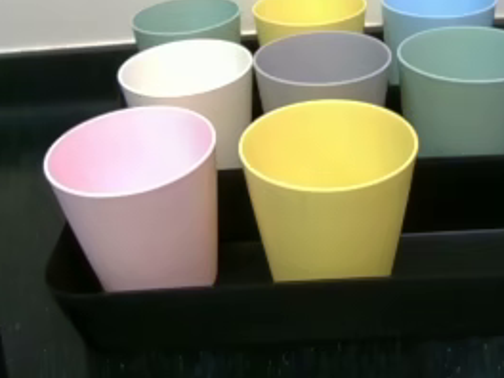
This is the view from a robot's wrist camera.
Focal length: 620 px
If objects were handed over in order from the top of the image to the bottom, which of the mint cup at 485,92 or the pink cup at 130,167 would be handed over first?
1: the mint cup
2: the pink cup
1
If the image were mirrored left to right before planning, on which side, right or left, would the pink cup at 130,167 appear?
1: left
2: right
2
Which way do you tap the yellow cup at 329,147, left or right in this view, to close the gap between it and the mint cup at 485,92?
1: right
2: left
1
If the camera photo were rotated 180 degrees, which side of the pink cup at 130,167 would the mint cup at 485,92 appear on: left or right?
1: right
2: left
2
